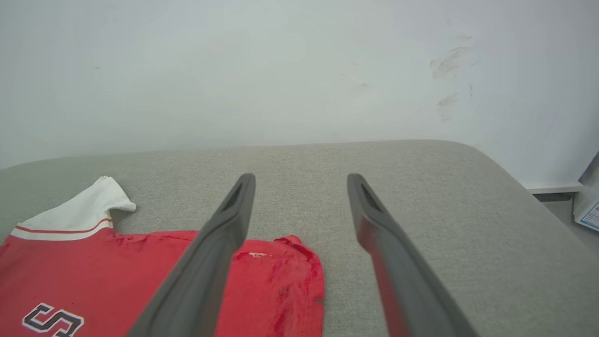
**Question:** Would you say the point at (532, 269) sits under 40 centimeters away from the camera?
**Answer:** Yes.

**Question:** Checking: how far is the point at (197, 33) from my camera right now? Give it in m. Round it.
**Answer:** ~0.51 meters.

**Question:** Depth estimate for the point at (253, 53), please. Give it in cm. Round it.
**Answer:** ~53 centimeters.

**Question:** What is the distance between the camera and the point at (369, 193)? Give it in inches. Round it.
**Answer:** ~4 inches.

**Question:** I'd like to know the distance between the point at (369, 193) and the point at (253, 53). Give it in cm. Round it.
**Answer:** ~54 centimeters.

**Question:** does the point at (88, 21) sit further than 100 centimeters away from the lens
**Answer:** No.

